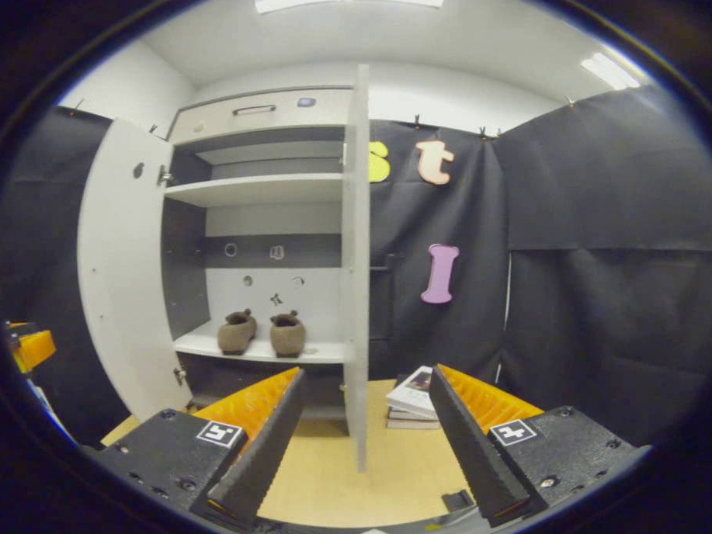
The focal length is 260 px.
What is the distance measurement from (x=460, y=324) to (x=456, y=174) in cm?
87.5

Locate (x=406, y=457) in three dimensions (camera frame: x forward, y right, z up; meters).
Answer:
(0.454, 0.127, -0.566)

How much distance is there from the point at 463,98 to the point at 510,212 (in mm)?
1072

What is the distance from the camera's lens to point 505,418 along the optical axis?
0.072 metres

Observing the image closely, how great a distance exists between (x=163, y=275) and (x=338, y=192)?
0.546 meters

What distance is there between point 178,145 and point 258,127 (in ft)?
0.790

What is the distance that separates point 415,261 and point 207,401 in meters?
1.029

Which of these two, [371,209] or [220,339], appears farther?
[371,209]

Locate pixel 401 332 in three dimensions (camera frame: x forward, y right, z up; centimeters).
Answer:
(109.8, 21.2, -34.5)

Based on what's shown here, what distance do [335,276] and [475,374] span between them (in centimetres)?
96.4

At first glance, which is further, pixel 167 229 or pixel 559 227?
pixel 559 227

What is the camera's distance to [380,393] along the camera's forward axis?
0.817 metres

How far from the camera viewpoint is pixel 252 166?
0.794m

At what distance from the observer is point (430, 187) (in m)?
1.119

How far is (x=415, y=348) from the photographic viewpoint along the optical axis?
3.600 ft

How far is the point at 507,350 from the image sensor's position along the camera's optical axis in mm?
1050

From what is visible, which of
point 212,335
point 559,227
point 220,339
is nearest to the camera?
point 220,339

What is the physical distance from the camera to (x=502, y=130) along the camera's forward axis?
4.063 feet

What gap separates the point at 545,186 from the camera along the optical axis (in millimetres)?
840

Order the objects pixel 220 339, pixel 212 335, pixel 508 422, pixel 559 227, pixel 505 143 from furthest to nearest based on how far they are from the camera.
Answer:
1. pixel 505 143
2. pixel 559 227
3. pixel 212 335
4. pixel 220 339
5. pixel 508 422

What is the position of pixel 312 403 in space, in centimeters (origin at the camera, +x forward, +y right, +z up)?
(58.9, -12.6, -43.3)

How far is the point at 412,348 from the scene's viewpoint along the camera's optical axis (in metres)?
1.097

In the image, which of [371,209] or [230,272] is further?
[371,209]
